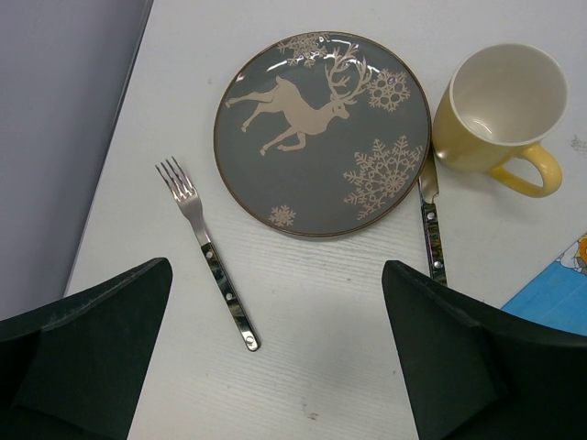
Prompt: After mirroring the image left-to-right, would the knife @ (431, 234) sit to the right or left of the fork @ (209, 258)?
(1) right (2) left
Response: 2

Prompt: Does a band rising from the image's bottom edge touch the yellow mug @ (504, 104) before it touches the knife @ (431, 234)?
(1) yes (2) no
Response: 2

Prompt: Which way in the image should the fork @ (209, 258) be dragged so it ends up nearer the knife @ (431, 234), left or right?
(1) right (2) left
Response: 1

